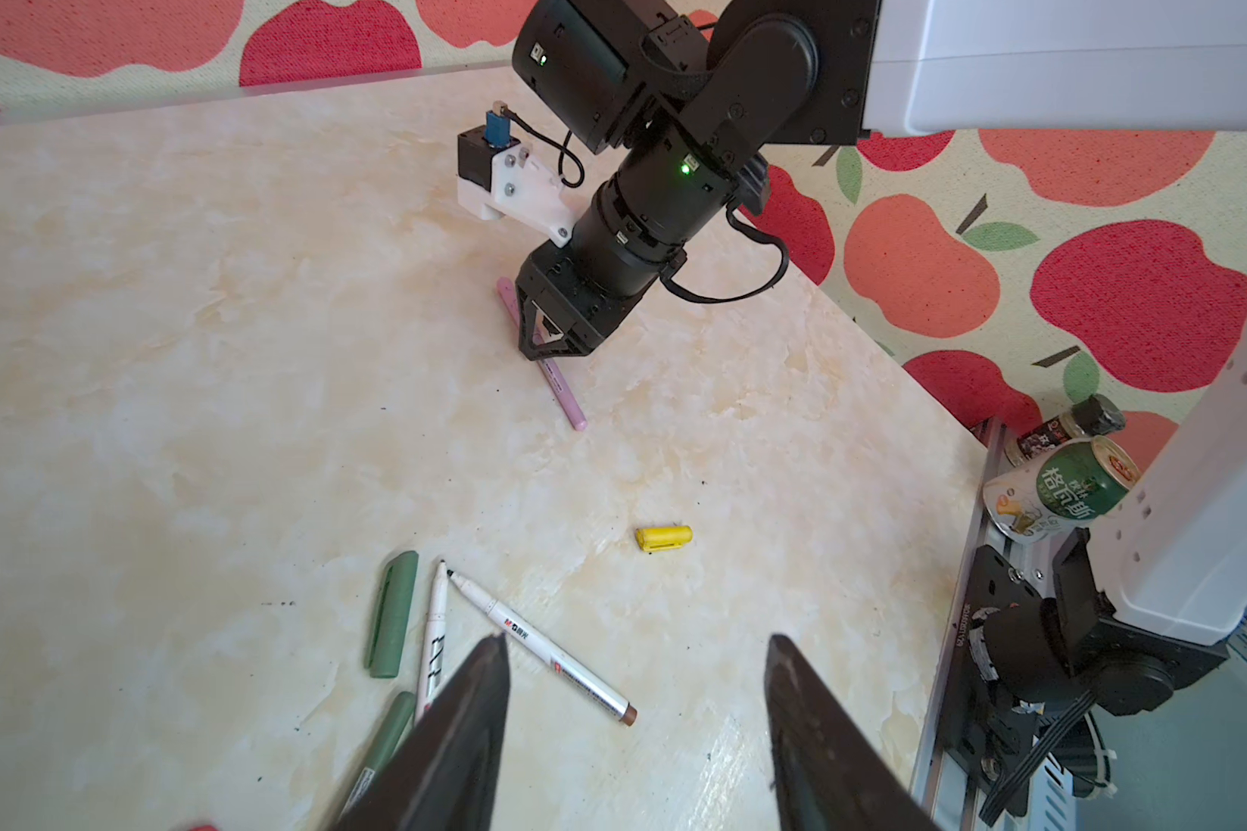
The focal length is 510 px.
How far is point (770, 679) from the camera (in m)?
0.092
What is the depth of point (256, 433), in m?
0.296
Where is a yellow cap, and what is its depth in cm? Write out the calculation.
Position in the image: (662, 537)
Edges: (636, 541), (693, 537)
Size in the image = √((693 − 636)² + (541 − 537)²) = 57 px
Real size ≈ 4.2 cm
Distance = focal length × real size / size in the image = 510 × 4.2 / 57 = 37.6 cm
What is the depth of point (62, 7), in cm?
34.9
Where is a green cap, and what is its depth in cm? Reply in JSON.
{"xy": [391, 624], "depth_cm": 26.5}
